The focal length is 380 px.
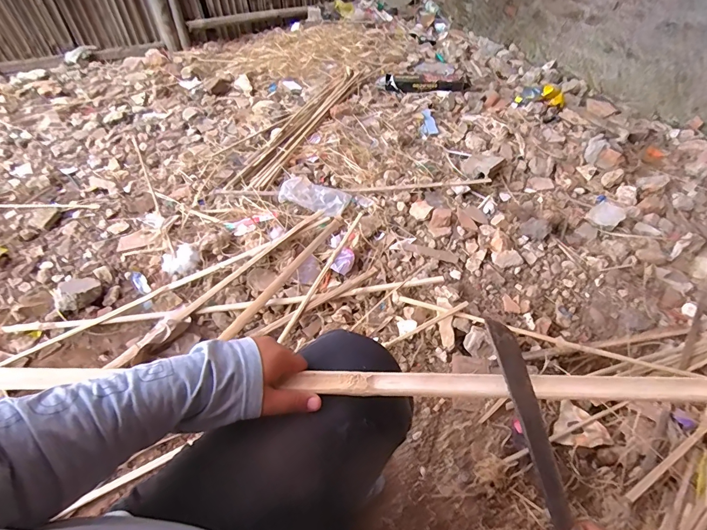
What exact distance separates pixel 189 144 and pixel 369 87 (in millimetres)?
850

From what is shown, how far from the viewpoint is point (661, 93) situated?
5.179ft

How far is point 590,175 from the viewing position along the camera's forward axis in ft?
4.509

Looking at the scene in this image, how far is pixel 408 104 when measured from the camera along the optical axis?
1.664m

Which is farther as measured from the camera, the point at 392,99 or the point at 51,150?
the point at 392,99

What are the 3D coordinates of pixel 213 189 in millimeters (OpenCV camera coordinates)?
(-445, -239, 1210)

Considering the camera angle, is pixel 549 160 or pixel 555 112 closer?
pixel 549 160

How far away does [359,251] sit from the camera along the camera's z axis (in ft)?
3.541

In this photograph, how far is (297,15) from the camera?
7.137 feet

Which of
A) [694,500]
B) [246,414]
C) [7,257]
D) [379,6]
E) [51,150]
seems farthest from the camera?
[379,6]

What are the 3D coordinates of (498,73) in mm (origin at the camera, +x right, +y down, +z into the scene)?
(713, -944, 1874)

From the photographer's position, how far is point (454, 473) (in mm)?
758

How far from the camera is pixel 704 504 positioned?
68.6 centimetres

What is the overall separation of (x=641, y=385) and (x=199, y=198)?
1.157 metres

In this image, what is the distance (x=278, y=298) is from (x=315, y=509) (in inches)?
23.26

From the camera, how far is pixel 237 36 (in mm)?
2082

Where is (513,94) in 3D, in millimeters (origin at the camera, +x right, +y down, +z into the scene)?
(732, -781, 1741)

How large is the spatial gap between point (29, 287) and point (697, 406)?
161.3 centimetres

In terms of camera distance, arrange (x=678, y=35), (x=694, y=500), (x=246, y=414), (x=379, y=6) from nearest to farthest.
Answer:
(x=246, y=414) → (x=694, y=500) → (x=678, y=35) → (x=379, y=6)

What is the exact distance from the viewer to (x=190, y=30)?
1.921m

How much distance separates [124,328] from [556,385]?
91.1 centimetres

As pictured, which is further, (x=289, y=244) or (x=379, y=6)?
(x=379, y=6)

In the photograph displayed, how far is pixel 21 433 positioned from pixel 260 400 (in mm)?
200
